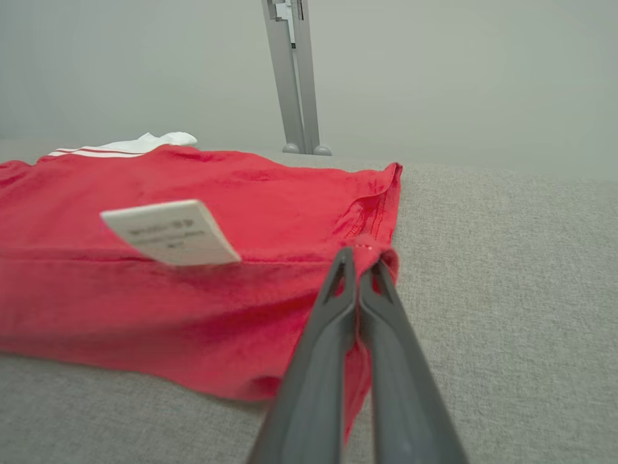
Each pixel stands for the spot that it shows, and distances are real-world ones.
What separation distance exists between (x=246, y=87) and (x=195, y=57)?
11.5 centimetres

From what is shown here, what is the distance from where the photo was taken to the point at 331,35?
21.54 inches

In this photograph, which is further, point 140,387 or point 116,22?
point 116,22

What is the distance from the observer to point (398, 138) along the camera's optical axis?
0.63 m

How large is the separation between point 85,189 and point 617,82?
0.74 metres

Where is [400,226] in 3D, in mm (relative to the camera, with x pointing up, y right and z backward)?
(4, 75, -255)

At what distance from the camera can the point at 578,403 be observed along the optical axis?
0.465ft

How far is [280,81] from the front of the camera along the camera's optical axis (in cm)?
63.2

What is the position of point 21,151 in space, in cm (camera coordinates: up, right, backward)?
(10.8, -38.5, -45.6)

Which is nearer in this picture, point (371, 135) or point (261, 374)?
point (261, 374)

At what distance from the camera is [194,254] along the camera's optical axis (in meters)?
0.17

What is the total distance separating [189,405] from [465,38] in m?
0.59

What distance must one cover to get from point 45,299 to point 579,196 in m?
0.43

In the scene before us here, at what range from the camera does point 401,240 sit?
241 mm

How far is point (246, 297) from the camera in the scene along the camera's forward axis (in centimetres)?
16.6

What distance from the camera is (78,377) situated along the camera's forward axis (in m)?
0.18

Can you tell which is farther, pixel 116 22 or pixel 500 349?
pixel 116 22
